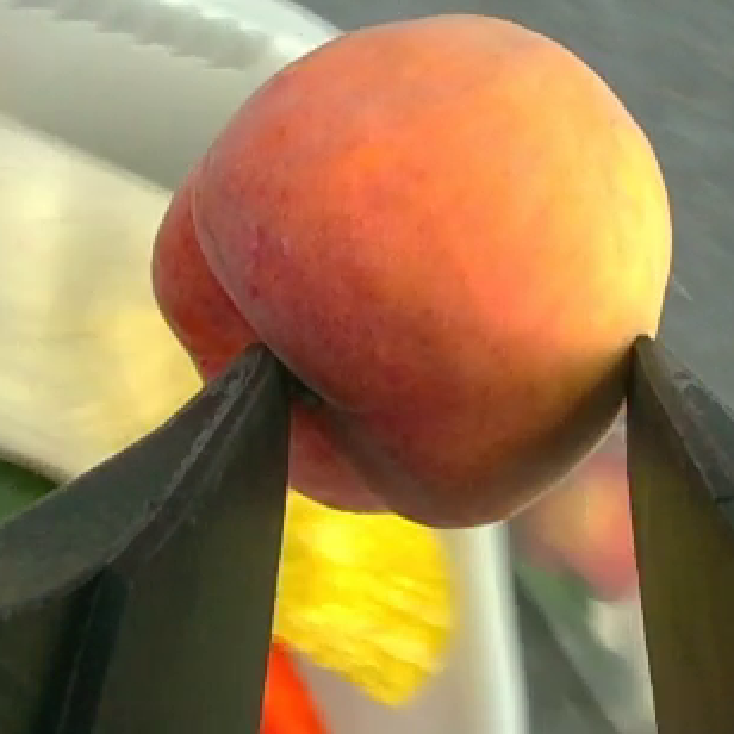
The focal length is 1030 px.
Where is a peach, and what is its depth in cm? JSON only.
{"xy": [423, 251], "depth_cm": 12.3}
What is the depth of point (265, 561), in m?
0.114
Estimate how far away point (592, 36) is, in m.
0.668
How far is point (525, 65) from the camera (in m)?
0.136
